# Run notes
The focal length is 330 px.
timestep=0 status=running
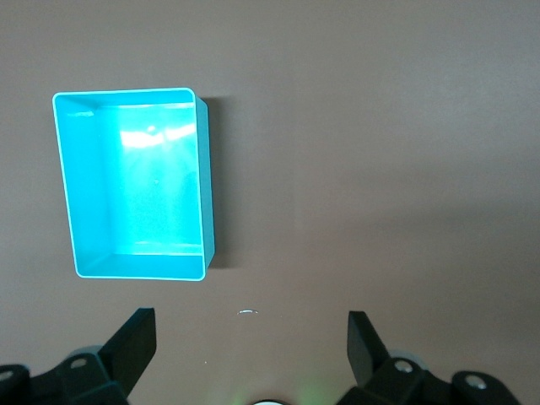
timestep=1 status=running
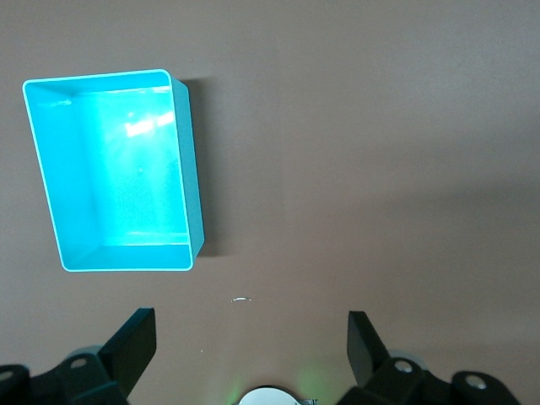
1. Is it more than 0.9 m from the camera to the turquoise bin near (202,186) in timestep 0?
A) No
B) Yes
A
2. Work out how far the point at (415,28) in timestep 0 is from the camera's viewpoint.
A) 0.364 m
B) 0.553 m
B
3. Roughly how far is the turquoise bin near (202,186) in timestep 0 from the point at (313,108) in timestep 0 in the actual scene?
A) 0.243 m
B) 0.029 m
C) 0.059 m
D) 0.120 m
A
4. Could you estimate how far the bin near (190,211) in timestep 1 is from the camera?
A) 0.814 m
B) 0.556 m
B
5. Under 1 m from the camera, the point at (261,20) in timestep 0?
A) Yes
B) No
A
